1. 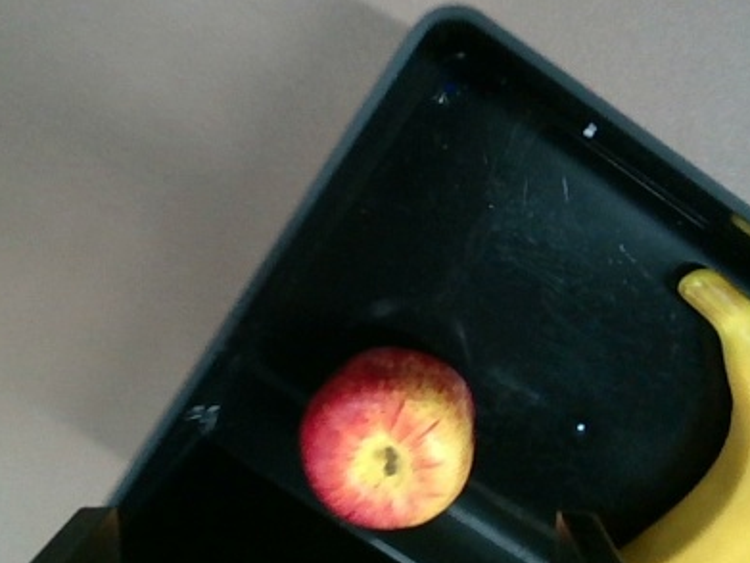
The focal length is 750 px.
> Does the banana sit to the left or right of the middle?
Right.
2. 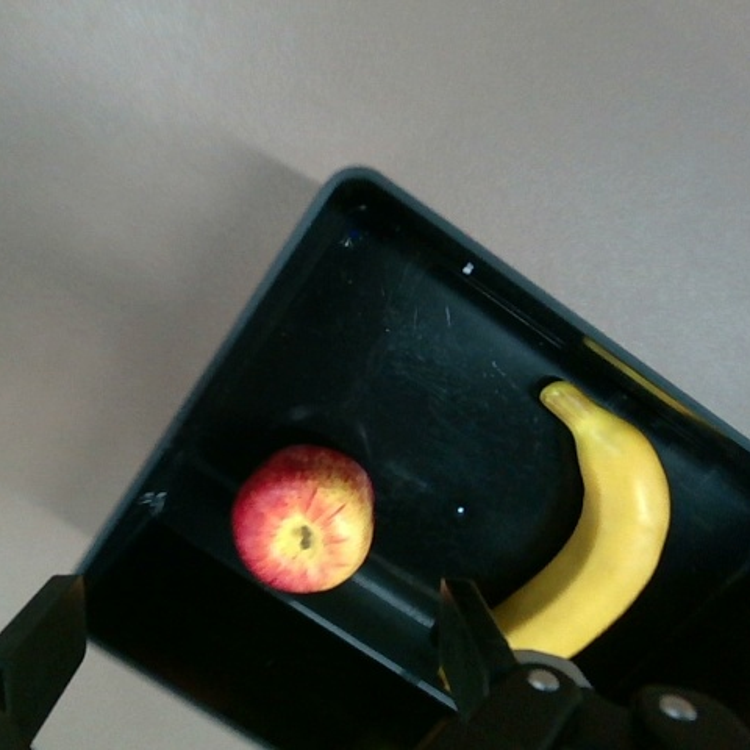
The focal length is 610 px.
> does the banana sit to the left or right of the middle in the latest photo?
Right.
